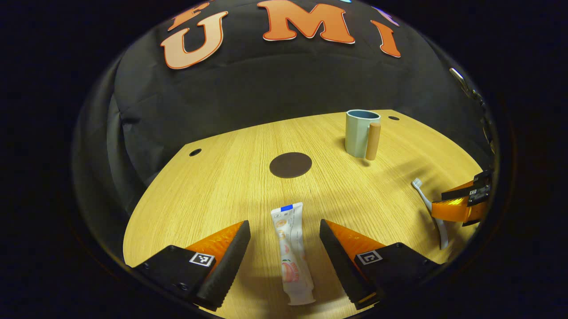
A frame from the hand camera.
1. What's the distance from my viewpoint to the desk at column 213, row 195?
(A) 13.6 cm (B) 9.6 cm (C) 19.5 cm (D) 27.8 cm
D
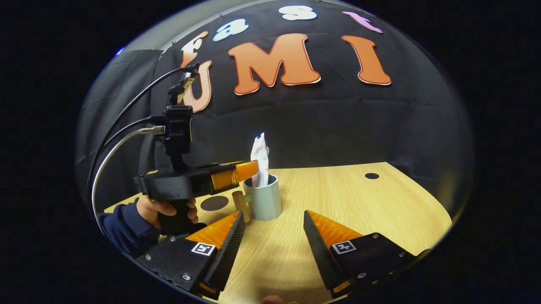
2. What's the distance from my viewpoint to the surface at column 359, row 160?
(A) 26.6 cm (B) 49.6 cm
B
